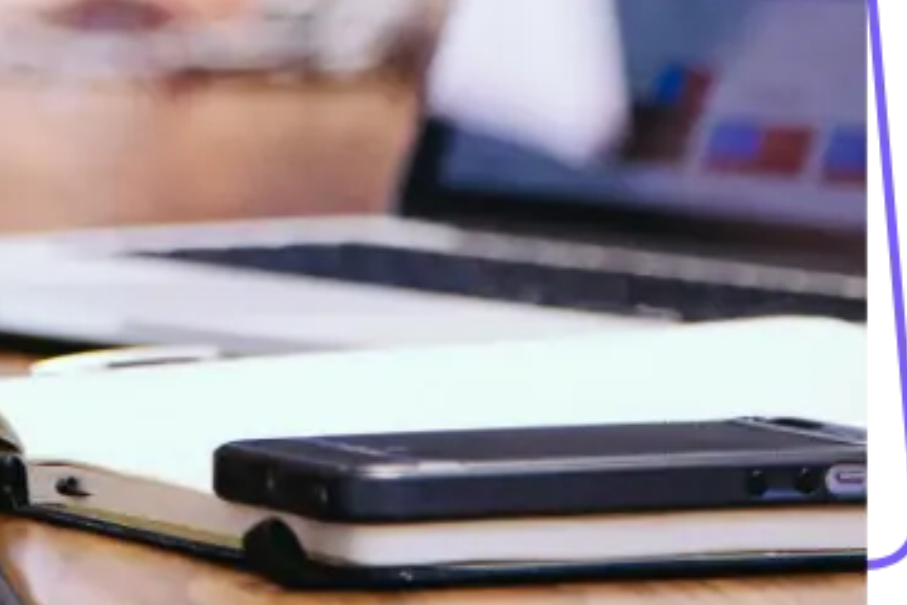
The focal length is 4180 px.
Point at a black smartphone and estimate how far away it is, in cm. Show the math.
Pixel: (551, 469)
Edges: (214, 479), (863, 459)
Size in the image = sqrt((863 - 214)^2 + (479 - 459)^2) = 649 px
Physical size ≈ 11.2 cm
Distance from the camera = focal length * physical size / size in the image = 4180 * 11.2 / 649 = 72.1 cm
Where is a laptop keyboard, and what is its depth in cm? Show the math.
Pixel: (524, 283)
Edges: (157, 254), (866, 313)
Size in the image = sqrt((866 - 157)^2 + (313 - 254)^2) = 711 px
Physical size ≈ 16.7 cm
Distance from the camera = focal length * physical size / size in the image = 4180 * 16.7 / 711 = 98.2 cm
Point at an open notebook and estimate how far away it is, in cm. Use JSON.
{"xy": [206, 407], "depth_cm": 77.6}
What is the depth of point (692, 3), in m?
1.05
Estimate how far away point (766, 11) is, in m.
1.02
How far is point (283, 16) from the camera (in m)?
1.40
